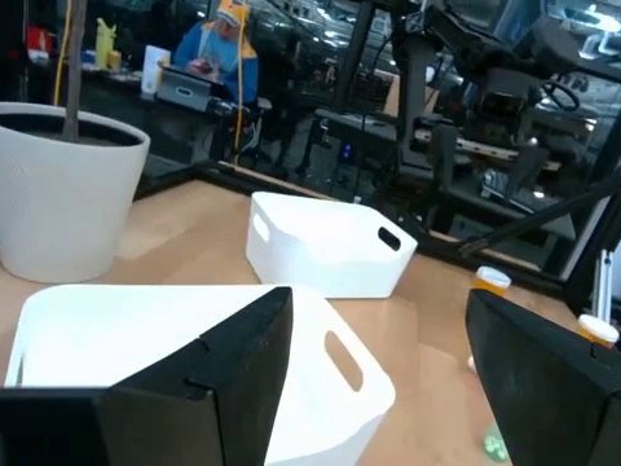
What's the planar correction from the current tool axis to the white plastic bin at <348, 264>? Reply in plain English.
Shift 0.5 centimetres to the left and 13.8 centimetres down.
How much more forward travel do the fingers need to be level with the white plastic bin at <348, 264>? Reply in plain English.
About 34.4 centimetres.
